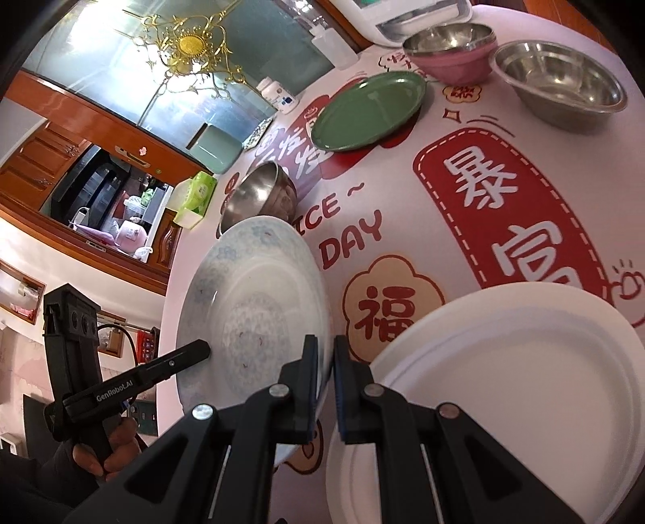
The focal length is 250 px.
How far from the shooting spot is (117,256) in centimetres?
96.6

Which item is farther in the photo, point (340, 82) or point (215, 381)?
point (340, 82)

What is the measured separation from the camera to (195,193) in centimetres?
53.8

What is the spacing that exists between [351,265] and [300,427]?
0.161 meters

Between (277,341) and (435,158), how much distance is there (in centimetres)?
20.4

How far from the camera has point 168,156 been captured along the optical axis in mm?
598

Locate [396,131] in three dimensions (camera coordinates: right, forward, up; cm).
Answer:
(8.2, 23.5, 16.6)

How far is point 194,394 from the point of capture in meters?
0.171

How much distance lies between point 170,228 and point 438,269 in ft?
5.588

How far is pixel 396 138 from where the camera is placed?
0.231 metres

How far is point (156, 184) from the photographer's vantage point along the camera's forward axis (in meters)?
1.525

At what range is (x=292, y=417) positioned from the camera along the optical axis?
69 mm

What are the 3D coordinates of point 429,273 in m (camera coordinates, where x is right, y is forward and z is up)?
(0.075, 0.164, 0.003)

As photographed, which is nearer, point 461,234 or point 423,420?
point 423,420

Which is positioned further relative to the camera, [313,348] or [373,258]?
[373,258]

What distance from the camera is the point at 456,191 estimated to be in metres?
0.169

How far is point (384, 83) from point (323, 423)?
1.369 ft

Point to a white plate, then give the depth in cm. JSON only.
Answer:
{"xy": [503, 387], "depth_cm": 10.5}
